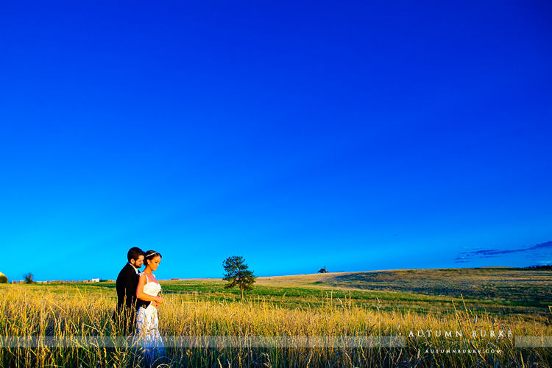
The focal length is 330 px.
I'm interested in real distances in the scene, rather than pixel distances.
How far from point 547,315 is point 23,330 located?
31.5 metres

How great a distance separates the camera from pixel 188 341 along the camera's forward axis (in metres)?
5.69

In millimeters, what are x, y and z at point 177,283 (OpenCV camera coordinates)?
(-20086, 20387, 67500)

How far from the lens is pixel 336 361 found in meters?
4.63

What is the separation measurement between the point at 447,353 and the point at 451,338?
95cm

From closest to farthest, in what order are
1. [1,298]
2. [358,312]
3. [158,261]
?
1. [158,261]
2. [358,312]
3. [1,298]

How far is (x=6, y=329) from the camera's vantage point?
5.76 meters

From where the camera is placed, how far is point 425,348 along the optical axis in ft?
19.2

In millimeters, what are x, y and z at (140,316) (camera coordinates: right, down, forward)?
(-2369, 2331, 5793)

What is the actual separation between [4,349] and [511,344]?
26.9 feet

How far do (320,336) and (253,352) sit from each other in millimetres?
1153

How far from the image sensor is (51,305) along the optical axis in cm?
873

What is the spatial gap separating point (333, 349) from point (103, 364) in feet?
11.3

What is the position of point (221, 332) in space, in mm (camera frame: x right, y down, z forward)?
(-1068, 2928, 6520)

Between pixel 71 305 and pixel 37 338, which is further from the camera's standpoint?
pixel 71 305

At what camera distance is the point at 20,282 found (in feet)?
138

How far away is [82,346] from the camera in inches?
177

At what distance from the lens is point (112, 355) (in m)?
4.98

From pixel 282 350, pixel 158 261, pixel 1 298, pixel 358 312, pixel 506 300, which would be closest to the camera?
pixel 282 350

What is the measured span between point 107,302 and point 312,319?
6.86 metres

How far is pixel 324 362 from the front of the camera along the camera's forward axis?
5.02m

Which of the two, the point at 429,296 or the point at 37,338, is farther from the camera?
the point at 429,296

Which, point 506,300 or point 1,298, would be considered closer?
point 1,298
